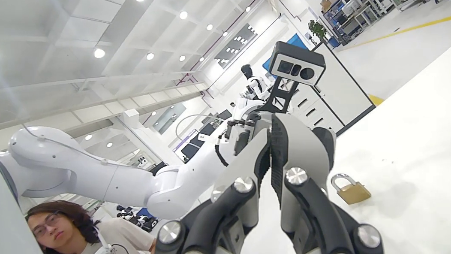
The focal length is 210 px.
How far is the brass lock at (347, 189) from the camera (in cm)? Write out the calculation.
Physical size ≈ 3.9 cm
Edges: (340, 197), (356, 181)
Size in pixels = √((356 - 340)² + (197 - 181)²) = 23 px
Distance from the camera = focal length × physical size / size in pixels = 210 × 3.9 / 23 = 35.6 cm
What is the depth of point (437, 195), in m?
0.242
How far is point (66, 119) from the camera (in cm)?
391.5
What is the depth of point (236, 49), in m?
6.047
